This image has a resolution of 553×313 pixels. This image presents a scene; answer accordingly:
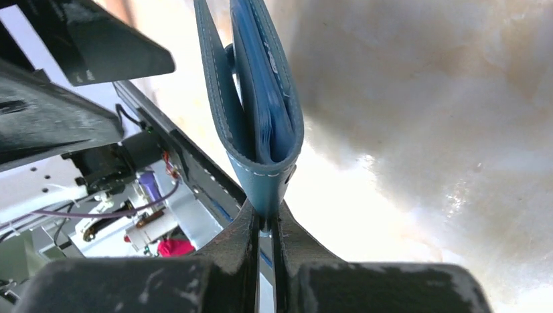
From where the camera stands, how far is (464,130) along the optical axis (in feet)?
0.338

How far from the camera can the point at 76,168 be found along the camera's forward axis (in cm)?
43.9

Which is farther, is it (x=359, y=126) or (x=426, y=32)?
(x=359, y=126)

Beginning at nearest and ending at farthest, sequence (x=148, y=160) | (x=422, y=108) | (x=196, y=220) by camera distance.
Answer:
(x=422, y=108) → (x=148, y=160) → (x=196, y=220)

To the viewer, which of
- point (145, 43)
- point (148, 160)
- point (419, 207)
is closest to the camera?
point (419, 207)

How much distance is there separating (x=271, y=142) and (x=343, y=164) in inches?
3.32

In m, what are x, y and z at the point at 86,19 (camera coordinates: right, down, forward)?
(-0.109, -0.079, 0.166)

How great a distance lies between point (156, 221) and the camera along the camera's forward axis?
1.003 m

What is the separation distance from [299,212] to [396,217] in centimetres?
10.0

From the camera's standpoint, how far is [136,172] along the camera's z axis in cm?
50.4

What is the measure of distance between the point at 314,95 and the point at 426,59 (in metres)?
0.065

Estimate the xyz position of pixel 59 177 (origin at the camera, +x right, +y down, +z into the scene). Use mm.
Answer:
(-320, 31, 422)

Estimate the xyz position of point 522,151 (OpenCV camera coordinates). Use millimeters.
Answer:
(79, -2, 92)

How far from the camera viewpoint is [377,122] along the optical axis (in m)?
0.132

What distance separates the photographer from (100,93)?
74.0 centimetres

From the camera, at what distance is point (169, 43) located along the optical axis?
0.969ft

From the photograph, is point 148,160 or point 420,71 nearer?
point 420,71

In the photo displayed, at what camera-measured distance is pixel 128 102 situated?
653mm

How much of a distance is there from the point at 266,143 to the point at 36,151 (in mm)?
109

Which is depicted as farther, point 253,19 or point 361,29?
point 361,29

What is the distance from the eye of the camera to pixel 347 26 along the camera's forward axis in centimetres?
12.2

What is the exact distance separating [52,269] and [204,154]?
1.225 ft

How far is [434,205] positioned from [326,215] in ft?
0.290
